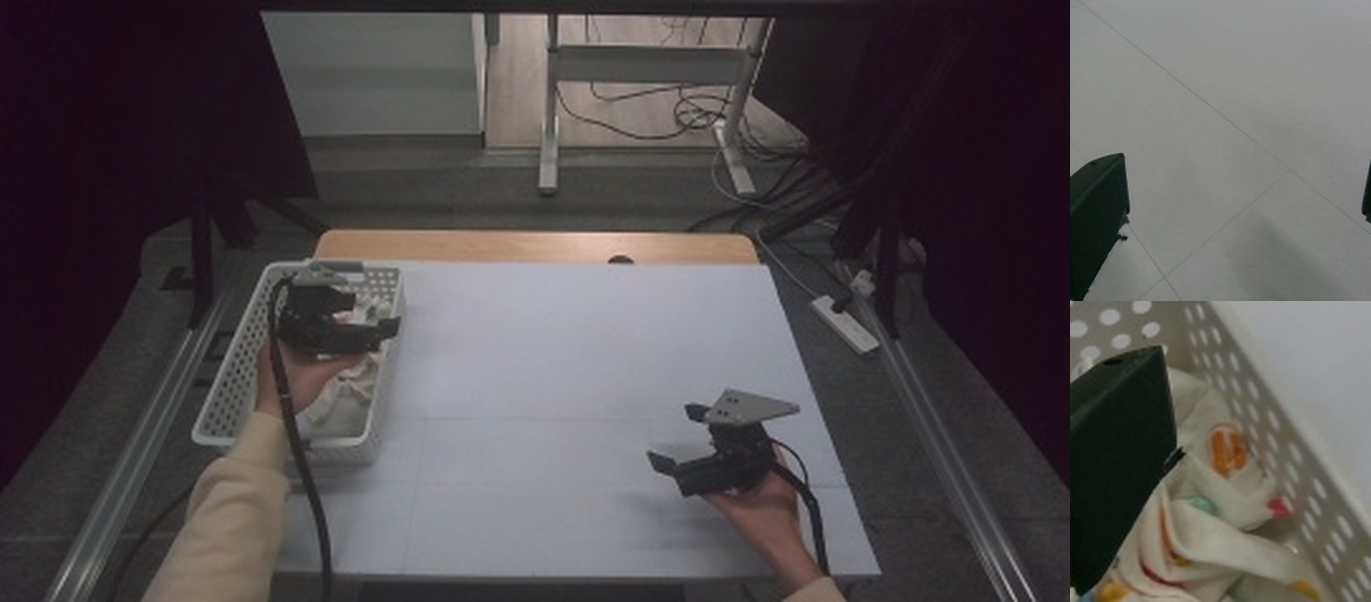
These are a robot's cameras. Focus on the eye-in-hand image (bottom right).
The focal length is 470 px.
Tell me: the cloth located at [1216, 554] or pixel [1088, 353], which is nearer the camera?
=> The cloth located at [1216, 554]
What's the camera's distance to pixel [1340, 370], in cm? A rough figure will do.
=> About 25 cm
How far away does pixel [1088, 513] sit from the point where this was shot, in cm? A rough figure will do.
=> About 8 cm
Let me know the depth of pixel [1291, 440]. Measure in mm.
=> About 155 mm
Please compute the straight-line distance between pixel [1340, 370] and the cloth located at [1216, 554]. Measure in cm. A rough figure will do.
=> About 13 cm
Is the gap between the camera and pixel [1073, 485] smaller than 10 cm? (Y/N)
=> Y
